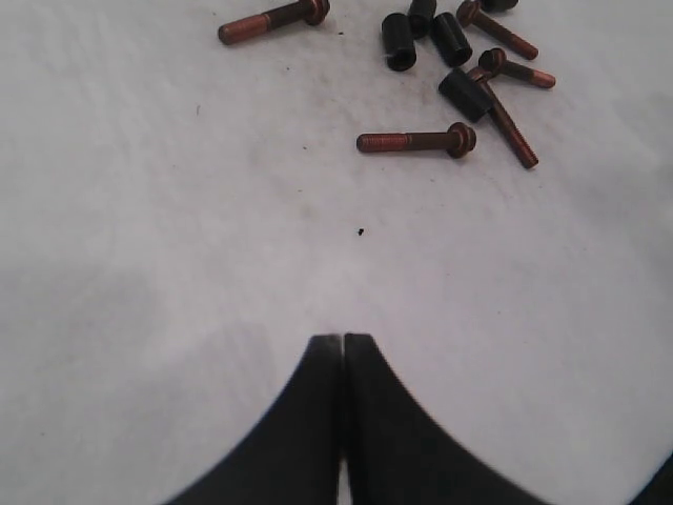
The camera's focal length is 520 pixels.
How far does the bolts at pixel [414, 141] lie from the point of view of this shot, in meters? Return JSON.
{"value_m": 0.274}
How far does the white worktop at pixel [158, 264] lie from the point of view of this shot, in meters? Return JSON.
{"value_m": 0.185}
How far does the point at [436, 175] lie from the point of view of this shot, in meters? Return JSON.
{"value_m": 0.282}
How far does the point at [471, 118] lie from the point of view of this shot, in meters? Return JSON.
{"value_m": 0.320}
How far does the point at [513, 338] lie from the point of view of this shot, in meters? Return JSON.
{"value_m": 0.245}
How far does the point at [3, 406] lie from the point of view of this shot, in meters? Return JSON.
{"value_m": 0.145}
